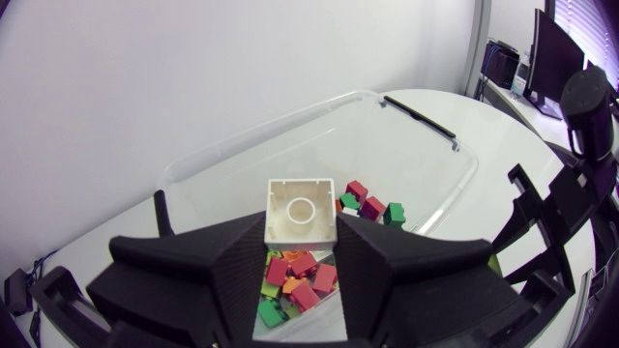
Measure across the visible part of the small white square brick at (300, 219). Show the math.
Physical size ≈ 2.9 cm
Opposite edges: (300, 179), (300, 244)
Apparent size = 244 − 179 = 65 px
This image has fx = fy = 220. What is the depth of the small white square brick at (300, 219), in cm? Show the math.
Depth = focal length × physical size ÷ apparent size = 220 × 2.9 ÷ 65 = 9.8 cm
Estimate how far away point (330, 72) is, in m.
0.538
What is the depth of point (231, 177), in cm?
23.3
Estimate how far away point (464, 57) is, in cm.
108.6
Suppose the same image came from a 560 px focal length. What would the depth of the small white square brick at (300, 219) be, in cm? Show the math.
Depth = focal length × physical size ÷ apparent size = 560 × 2.9 ÷ 65 = 25.0 cm
